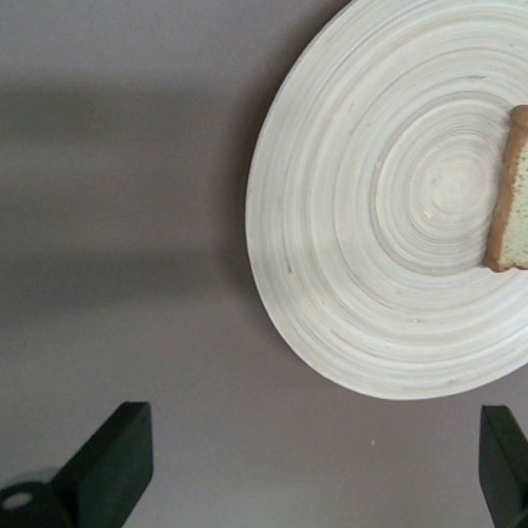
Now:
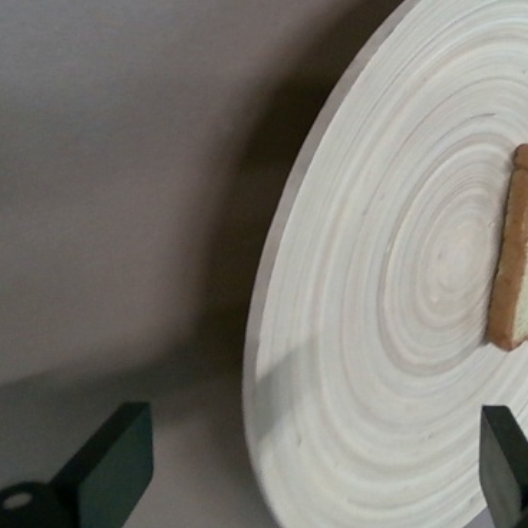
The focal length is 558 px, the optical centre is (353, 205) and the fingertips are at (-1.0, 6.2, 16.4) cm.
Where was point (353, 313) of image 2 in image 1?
[345, 203]
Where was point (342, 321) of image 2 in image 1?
[333, 205]
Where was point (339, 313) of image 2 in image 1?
[330, 198]
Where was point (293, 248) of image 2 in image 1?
[279, 140]
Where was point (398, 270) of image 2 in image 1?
[389, 182]
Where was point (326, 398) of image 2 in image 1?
[317, 254]
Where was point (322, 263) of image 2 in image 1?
[309, 157]
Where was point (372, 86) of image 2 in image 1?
[338, 44]
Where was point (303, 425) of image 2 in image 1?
[295, 265]
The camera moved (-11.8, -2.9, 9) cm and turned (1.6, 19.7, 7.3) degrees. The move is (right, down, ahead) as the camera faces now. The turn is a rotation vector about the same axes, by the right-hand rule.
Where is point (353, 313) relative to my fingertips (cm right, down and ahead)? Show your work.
In image 1: (345, 203)
Lens distortion: small
Corrected for the turn = (345, 203) rotated by (-1.6, -19.7, -7.3) degrees = (145, 233)
Parallax in x = 145 - 353 = -208 px
Pixels from centre = 145 - 353 = -208 px
Depth = (focal length × move right - pixels from centre × move ahead) / parallax = (558 × (-11.8) - (-208) × 9) / (-208) = (-6584.4 - (-1872)) / (-208) = -4712.4 / (-208) = 22.7 cm
Right of the camera = (x - centre x) × depth / focal length = (353 - 353) × 22.7 / 558 = 0.0 cm
Down from the camera = (y - centre y) × depth / focal length = (313 - 205) × 22.7 / 558 = 4.4 cm
Offset = (right, down, depth) - fingertips = (0.0, 4.4, 22.7) - (-1.0, 6.2, 16.4) = (1.0, -1.8, 6.3) cm
Between the fingers? no
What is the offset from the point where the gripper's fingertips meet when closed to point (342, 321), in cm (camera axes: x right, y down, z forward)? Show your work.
In image 1: (333, 205)
Lens distortion: small
Corrected for the turn = (333, 205) rotated by (-1.6, -19.7, -7.3) degrees = (132, 237)
Parallax in x = 132 - 342 = -210 px
Pixels from centre = 132 - 353 = -221 px
Depth = (focal length × move right - pixels from centre × move ahead) / parallax = (558 × (-11.8) - (-221) × 9) / (-210) = (-6584.4 - (-1989)) / (-210) = -4595.4 / (-210) = 21.9 cm
Right of the camera = (x - centre x) × depth / focal length = (342 - 353) × 21.9 / 558 = -0.4 cm
Down from the camera = (y - centre y) × depth / focal length = (321 - 205) × 21.9 / 558 = 4.6 cm
Offset = (right, down, depth) - fingertips = (-0.4, 4.6, 21.9) - (-1.0, 6.2, 16.4) = (0.6, -1.6, 5.5) cm
Between the fingers? no
